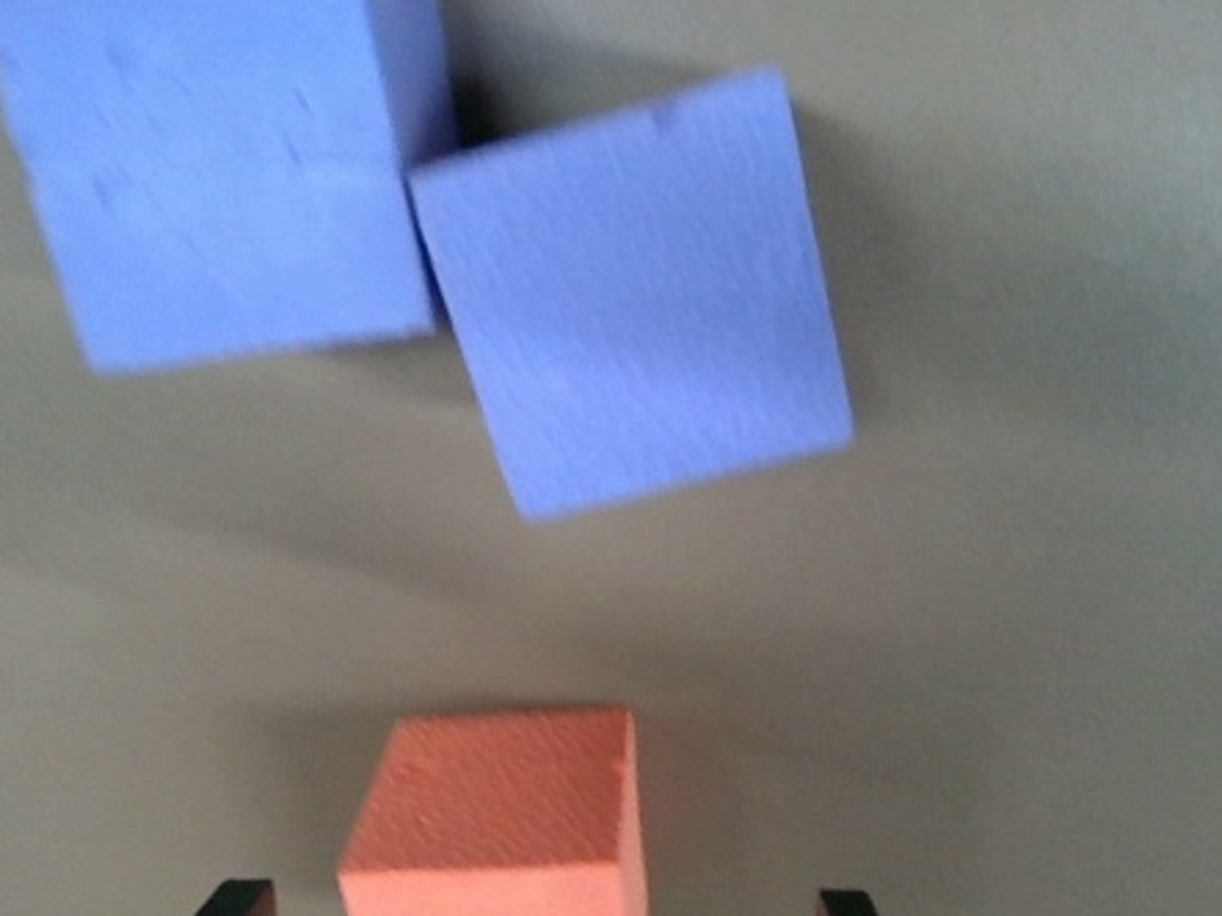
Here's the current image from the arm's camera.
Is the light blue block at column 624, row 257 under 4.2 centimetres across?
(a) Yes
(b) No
(b)

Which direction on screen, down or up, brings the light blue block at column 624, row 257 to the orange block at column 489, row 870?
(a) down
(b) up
(a)

